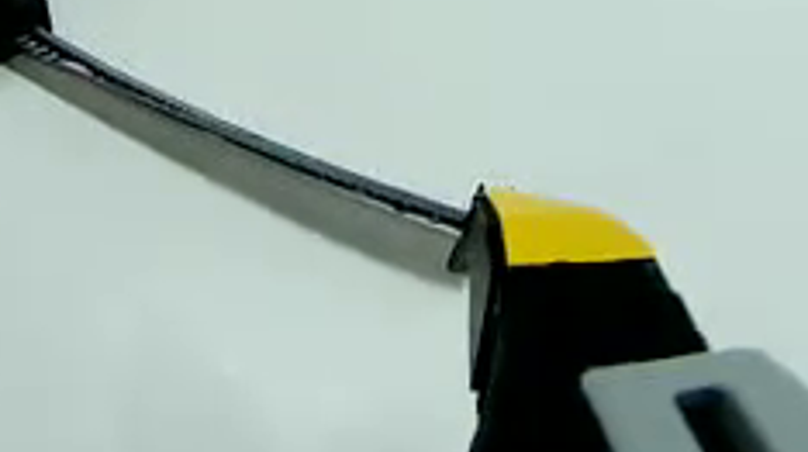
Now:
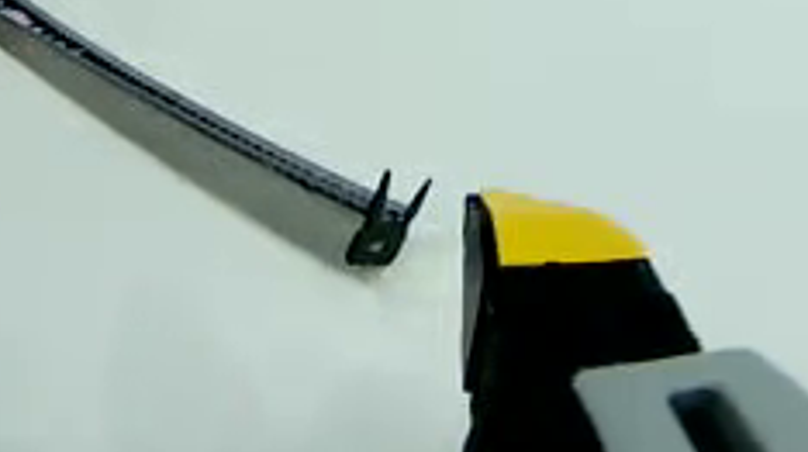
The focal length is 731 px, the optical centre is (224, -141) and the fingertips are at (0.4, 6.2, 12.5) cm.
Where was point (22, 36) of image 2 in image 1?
[82, 85]
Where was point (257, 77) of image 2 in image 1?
[303, 113]
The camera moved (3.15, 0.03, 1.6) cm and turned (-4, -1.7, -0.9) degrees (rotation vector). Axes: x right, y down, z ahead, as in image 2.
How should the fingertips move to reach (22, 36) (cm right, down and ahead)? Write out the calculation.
In image 1: (82, 85)
Lens distortion: small
Without the rotation = (82, 85) rotated by (4, 1.7, 0.9) degrees = (104, 27)
Shift in x = 104 − 22 = 82 px
Pixels from centre = 104 − 224 = -120 px
Depth = (focal length × move right − pixels from centre × move ahead) / shift = (731 × 3.15 − (-120) × 1.6) / 82 = (2302.65 − (-192)) / 82 = 2494.65 / 82 = 30.4 cm
Right of the camera ≈ -8.8 cm
Down from the camera ≈ 7.7 cm
From the fingertips = (right, down, depth) − fingertips = (-8.8, 7.7, 30.4) − (0.4, 6.2, 12.5) = (-9.2, 1.5, 17.9) cm
Is that point where the fingertips would close? no
